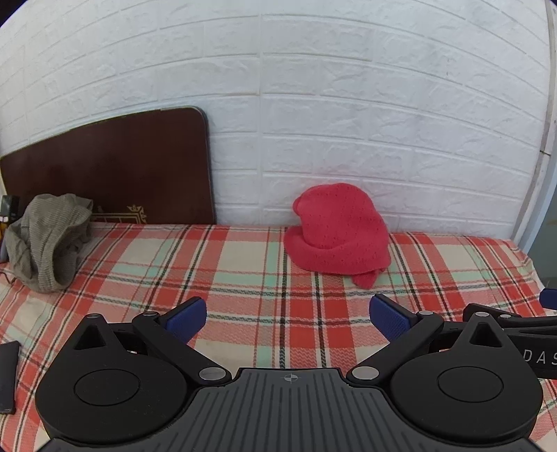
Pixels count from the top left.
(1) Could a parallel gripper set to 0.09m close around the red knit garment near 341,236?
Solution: Nope
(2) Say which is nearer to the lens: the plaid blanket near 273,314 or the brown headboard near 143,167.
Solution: plaid blanket
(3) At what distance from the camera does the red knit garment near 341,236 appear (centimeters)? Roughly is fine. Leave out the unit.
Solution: 41
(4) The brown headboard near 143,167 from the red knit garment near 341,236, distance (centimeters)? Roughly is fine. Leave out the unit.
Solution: 41
